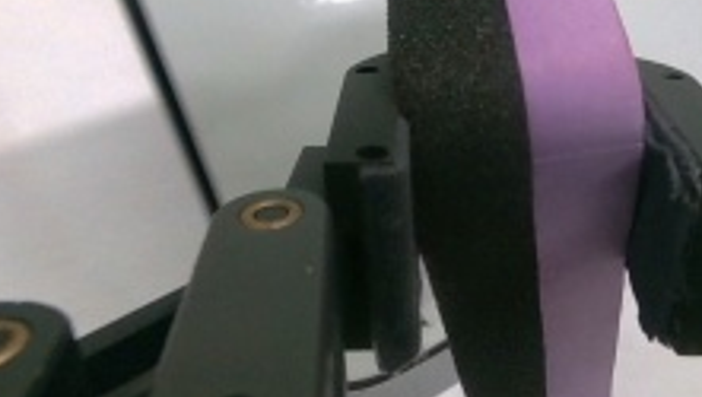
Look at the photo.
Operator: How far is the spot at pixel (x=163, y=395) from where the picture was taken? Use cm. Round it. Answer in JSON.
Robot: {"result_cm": 6}
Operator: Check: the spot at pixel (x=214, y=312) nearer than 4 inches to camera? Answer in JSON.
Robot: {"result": true}
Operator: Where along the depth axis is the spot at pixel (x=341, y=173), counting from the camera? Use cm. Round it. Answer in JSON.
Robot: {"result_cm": 9}
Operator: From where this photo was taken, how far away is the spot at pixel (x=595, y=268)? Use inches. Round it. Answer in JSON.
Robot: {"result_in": 4}
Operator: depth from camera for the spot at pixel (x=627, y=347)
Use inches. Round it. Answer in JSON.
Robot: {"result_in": 9}
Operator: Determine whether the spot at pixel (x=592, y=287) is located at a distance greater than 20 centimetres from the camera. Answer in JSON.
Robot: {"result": false}
